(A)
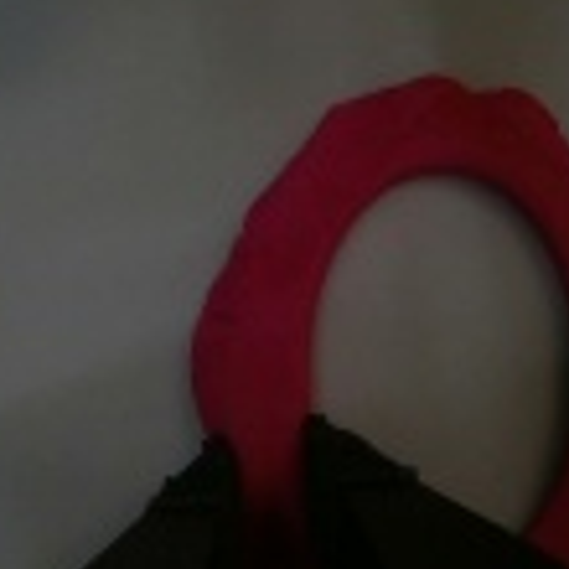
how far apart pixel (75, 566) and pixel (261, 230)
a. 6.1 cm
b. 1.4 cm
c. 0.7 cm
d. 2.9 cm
a
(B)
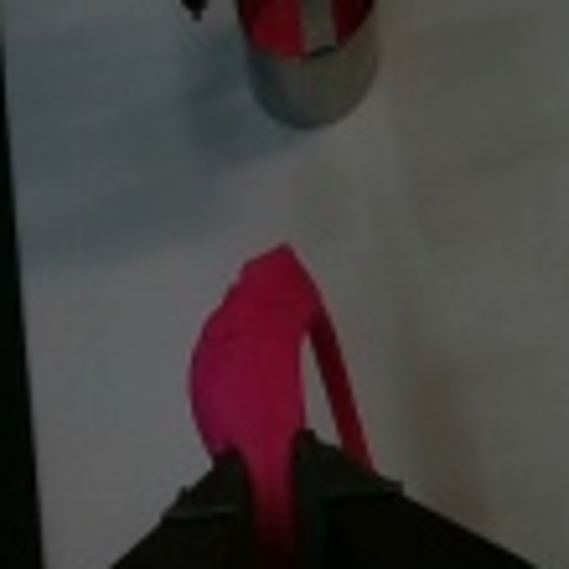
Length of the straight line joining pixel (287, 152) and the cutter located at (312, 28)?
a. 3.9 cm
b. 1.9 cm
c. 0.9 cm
a
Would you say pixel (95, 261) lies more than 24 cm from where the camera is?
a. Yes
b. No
a
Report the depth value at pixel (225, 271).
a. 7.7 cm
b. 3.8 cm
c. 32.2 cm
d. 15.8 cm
c
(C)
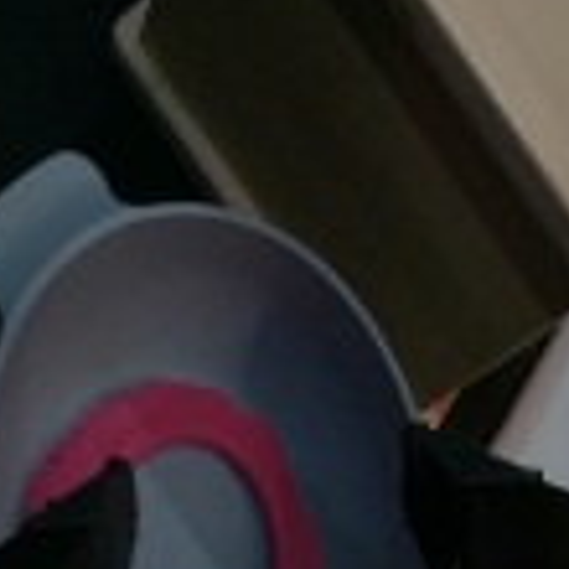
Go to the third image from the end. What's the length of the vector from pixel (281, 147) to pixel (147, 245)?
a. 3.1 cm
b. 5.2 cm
a
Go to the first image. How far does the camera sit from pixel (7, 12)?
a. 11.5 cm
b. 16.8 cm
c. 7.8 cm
b
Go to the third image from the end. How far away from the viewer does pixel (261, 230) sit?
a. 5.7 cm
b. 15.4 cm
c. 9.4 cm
b
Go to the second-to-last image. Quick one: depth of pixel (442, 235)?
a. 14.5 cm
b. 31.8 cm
b
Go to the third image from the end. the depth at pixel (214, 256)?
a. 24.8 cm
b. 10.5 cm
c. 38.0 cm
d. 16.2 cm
d
